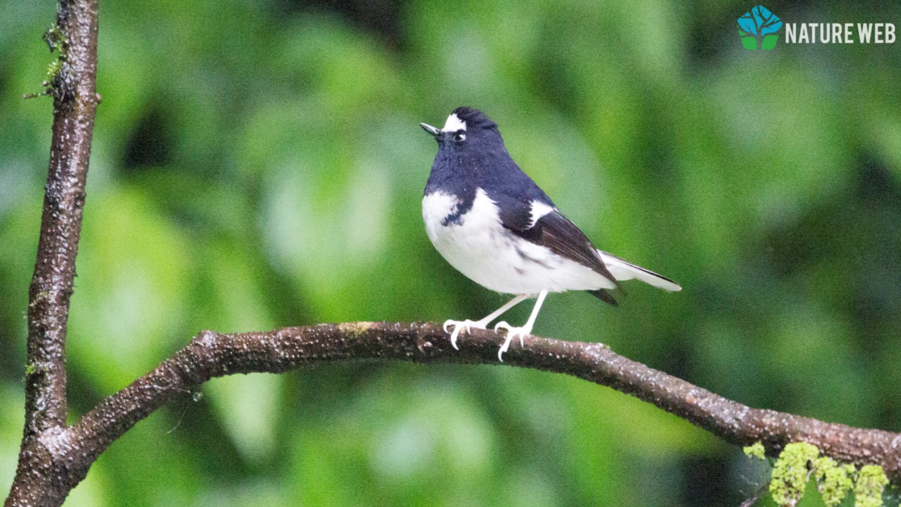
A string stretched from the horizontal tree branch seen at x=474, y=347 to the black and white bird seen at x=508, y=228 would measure 7 cm.
